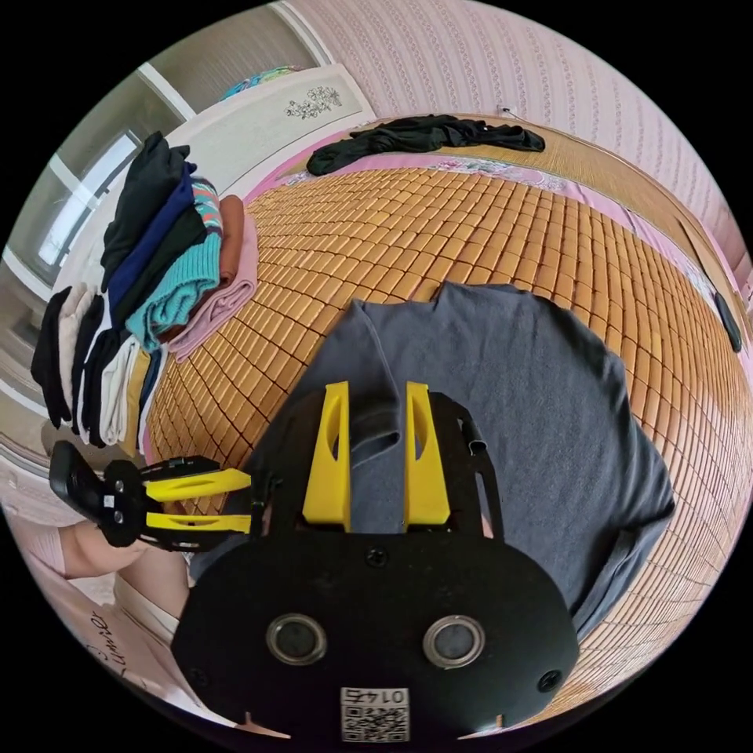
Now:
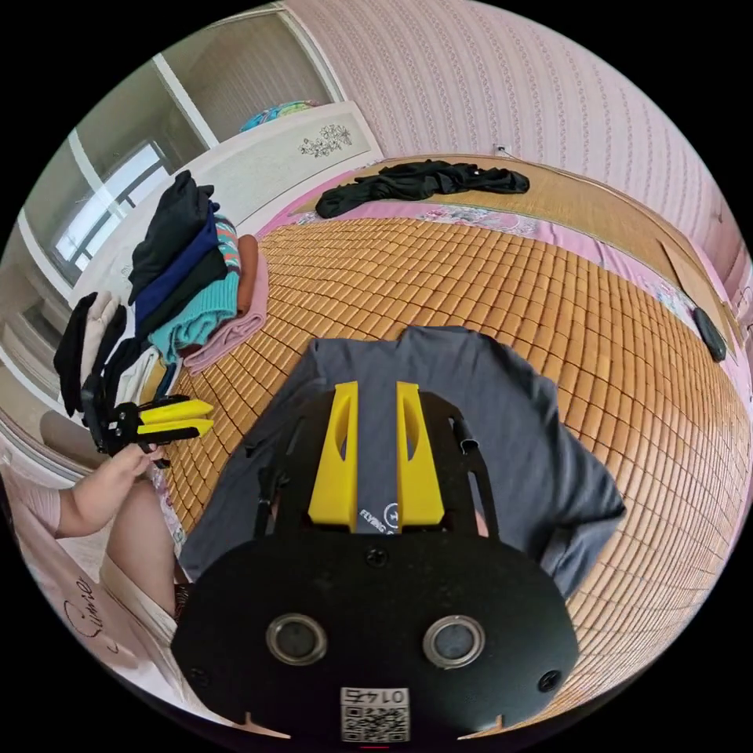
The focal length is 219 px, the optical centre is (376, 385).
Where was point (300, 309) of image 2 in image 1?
[297, 270]
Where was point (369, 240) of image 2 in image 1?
[374, 190]
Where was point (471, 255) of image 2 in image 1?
[501, 206]
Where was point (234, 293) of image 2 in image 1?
[216, 258]
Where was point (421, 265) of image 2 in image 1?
[444, 214]
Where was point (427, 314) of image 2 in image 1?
[463, 270]
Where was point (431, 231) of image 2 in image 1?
[447, 181]
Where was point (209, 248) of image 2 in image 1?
[183, 208]
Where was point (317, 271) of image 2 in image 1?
[315, 226]
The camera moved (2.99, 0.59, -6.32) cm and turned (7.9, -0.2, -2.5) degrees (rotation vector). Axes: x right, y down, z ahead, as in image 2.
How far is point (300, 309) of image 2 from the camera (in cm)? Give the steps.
In image 1: (297, 270)
Lens distortion: too large to triangulate
Depth by eye ≈ 36.0 cm
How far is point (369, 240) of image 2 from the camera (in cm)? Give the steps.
In image 1: (374, 190)
Lens distortion: too large to triangulate
Depth by eye ≈ 41.1 cm
